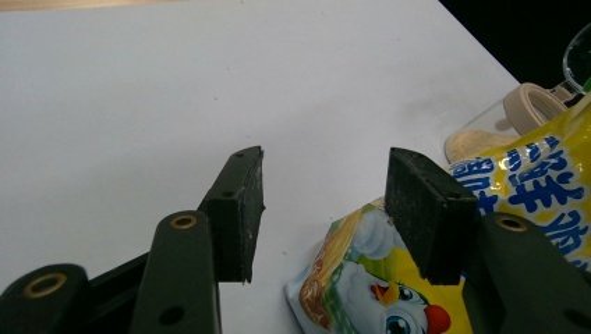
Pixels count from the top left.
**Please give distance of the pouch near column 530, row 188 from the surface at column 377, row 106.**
22.9 centimetres

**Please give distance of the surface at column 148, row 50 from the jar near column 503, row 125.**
32.4 centimetres

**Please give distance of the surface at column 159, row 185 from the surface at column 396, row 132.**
23.9 centimetres

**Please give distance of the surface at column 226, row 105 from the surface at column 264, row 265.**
13.4 centimetres

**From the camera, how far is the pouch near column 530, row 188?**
11.6 centimetres

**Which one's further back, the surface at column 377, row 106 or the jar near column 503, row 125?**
the surface at column 377, row 106

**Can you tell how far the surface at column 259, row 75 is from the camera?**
28.6 centimetres

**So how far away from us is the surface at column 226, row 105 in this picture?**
25.3 centimetres

